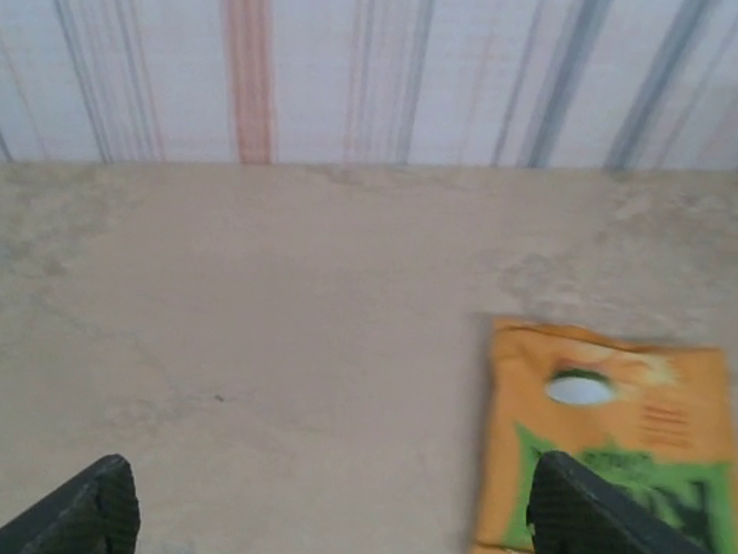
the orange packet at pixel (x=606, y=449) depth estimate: 365mm
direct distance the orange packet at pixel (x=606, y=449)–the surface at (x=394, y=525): 135mm
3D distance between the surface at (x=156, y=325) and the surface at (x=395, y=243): 205mm
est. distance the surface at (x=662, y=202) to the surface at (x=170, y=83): 457mm
